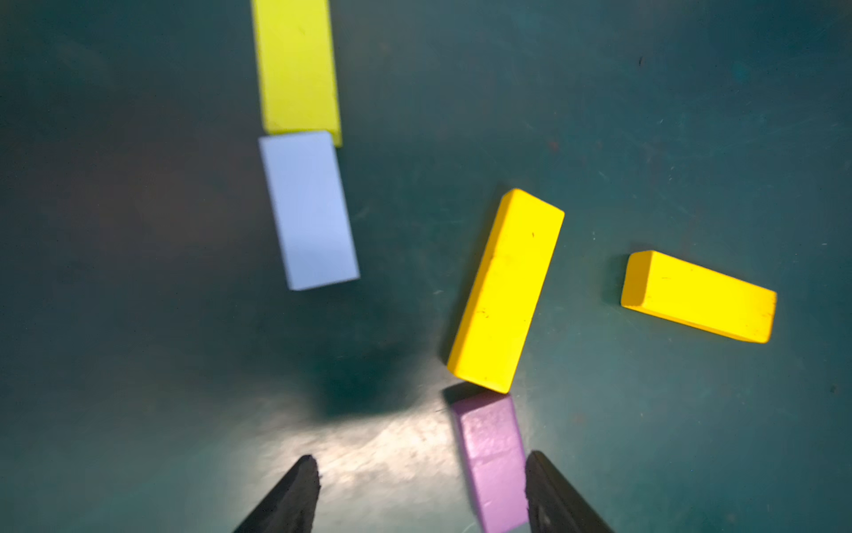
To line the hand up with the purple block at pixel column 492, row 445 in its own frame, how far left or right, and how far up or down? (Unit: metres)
Right: 0.03 m, then down: 0.04 m
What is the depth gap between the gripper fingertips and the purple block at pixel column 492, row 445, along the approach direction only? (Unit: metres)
0.03 m
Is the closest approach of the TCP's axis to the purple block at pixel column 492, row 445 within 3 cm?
No
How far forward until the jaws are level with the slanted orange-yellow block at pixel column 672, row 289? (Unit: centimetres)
8 cm
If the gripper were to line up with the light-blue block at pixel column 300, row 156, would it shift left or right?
Left
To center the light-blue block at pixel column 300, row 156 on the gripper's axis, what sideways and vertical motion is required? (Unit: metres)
Left: 0.05 m, then up: 0.08 m
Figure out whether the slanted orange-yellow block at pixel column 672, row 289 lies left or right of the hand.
Right
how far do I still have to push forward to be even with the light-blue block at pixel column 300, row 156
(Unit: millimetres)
72 mm
